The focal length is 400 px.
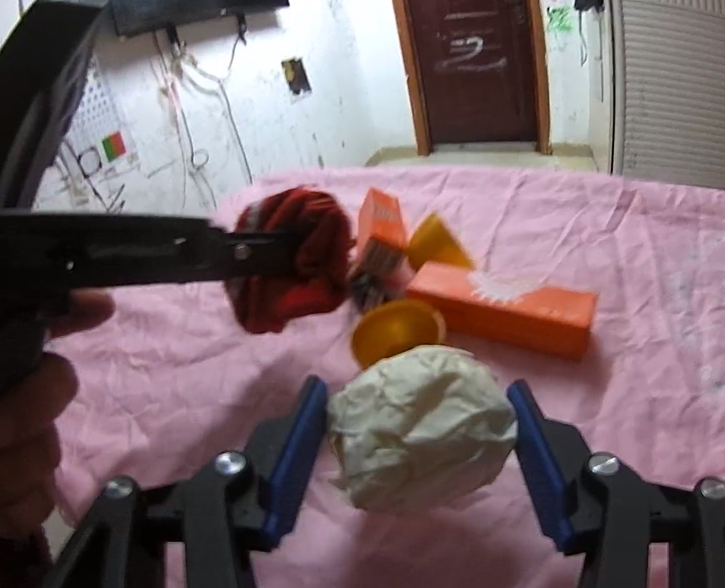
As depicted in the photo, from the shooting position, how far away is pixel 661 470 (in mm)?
105

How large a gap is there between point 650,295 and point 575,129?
8.085 feet

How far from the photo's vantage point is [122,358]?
0.792ft

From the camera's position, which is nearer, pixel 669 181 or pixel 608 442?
pixel 608 442

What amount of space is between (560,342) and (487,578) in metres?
0.11

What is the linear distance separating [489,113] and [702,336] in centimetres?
256.3

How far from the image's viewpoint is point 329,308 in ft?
0.57

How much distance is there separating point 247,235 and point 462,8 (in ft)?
8.48

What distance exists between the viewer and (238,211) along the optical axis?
0.39m

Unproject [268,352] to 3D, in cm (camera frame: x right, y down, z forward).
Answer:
(-5.3, 3.2, 21.5)

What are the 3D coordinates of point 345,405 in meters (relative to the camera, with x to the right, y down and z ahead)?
(-0.005, 0.030, 0.104)

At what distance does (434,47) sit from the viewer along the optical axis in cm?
214.8

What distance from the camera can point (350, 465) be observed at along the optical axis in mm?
93

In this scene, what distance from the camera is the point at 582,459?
0.07 meters

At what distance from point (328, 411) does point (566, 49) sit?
99.23 inches

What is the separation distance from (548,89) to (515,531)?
2.54 meters

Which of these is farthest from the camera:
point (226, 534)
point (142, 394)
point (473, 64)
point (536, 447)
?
point (473, 64)

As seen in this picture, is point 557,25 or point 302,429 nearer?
point 302,429

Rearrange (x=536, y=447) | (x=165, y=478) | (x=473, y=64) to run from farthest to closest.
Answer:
(x=473, y=64)
(x=165, y=478)
(x=536, y=447)

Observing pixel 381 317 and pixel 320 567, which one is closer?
pixel 320 567

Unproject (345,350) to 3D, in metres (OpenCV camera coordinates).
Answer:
(-0.009, 0.029, 0.203)

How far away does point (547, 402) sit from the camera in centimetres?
14.8

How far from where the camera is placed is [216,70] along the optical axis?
1234mm
